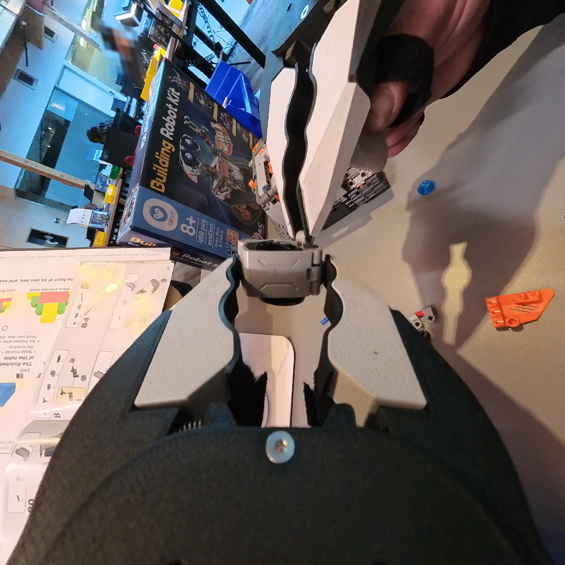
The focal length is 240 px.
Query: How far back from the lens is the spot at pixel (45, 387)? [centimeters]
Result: It's roughly 25.9 centimeters from the lens.
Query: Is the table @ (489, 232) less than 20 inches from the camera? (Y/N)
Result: Y
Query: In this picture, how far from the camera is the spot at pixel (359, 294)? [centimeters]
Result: Looks like 10.0 centimeters.
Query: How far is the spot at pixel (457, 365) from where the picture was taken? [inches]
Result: About 8.3 inches from the camera.
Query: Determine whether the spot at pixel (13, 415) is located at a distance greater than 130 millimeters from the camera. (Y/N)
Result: Y
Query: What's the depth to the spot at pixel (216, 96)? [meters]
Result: 0.630 meters from the camera.
